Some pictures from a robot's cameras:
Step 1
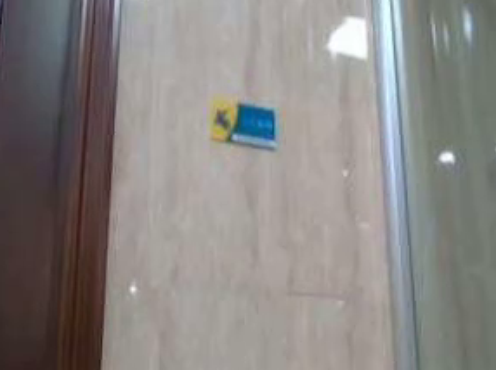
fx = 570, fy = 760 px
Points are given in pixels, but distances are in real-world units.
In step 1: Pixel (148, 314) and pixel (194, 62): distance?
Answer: They're about 13.8 in apart.
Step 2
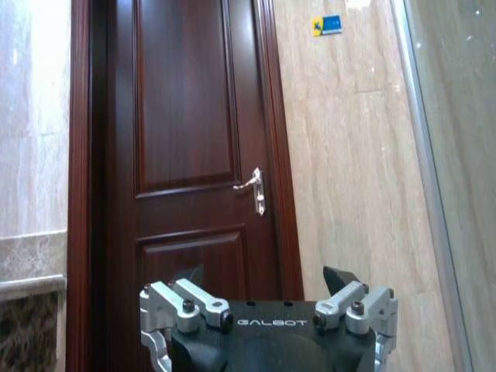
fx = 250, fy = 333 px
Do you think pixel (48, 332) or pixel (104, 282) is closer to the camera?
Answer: Pixel (48, 332) is closer.
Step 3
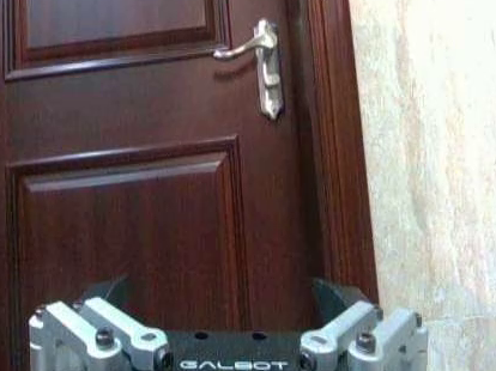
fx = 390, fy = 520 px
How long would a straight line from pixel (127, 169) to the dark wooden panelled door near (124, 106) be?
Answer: Best guess: 3.5 in.
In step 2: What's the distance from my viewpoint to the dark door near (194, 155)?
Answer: About 41.3 in.
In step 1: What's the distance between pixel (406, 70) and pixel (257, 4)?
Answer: It's about 12.5 in.
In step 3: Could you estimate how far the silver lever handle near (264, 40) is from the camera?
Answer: I'd estimate 28.7 in.
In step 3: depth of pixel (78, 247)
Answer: 27.1 in, roughly.
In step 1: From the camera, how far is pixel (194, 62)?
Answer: Its depth is about 42.0 in.
